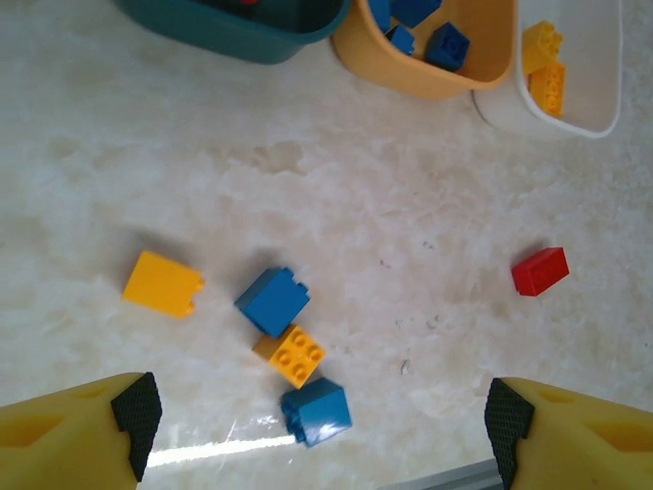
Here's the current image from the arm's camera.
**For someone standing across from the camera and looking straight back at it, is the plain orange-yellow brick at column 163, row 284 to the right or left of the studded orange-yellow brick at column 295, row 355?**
Right

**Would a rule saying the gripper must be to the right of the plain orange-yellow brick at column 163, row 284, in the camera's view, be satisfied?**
Yes

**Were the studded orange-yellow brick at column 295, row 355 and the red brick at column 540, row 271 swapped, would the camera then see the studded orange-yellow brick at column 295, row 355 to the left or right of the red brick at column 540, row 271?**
Right

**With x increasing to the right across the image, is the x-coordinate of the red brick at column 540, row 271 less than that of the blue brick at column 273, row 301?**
No

